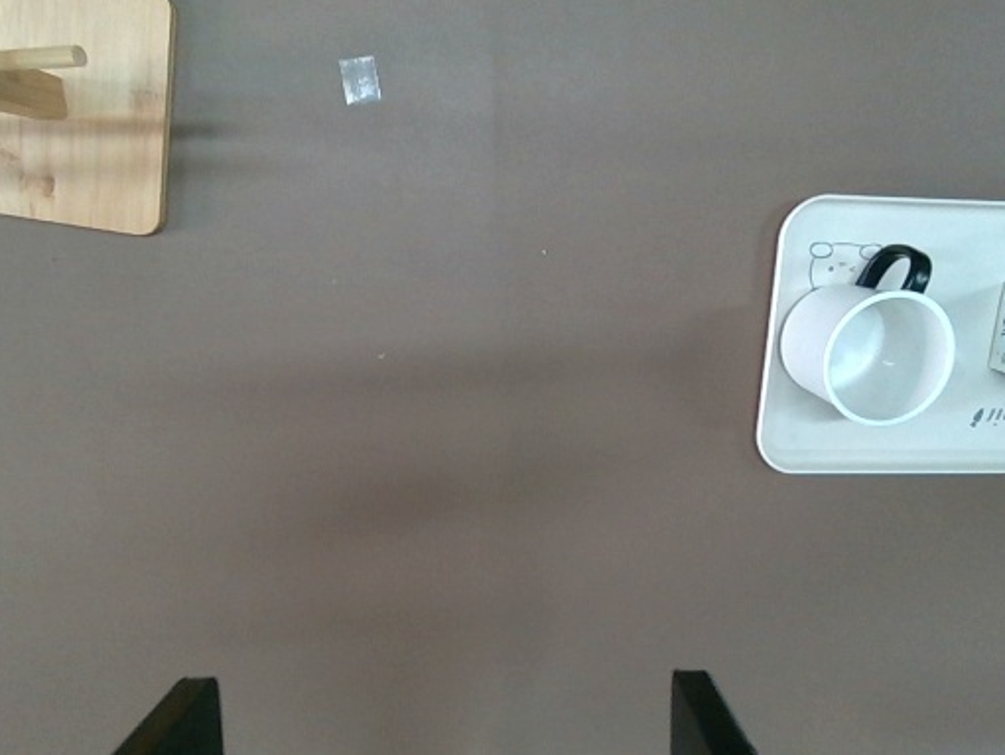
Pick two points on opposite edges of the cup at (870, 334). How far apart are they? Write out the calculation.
Physical size ≈ 10.5 cm
Opposite edges: (841, 287), (918, 413)
Size in pixels = √((918 - 841)² + (413 - 287)²) = 148 px
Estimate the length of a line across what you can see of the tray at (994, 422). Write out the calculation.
Physical size ≈ 22.0 cm
Opposite edges: (935, 472), (945, 202)
Size in pixels = √((945 - 935)² + (472 - 202)²) = 270 px
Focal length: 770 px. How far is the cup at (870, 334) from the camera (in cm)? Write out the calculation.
Depth = focal length × physical size / size in pixels = 770 × 10.5 / 148 = 54.6 cm
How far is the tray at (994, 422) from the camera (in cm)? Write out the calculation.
Depth = focal length × physical size / size in pixels = 770 × 22.0 / 270 = 62.7 cm
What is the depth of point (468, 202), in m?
0.552
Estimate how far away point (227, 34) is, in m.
0.511
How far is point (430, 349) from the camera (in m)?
0.576
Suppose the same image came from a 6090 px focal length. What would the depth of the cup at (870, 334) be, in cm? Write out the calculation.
Depth = focal length × physical size / size in pixels = 6090 × 10.5 / 148 = 432.1 cm
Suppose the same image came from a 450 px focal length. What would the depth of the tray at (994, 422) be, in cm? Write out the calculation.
Depth = focal length × physical size / size in pixels = 450 × 22.0 / 270 = 36.7 cm
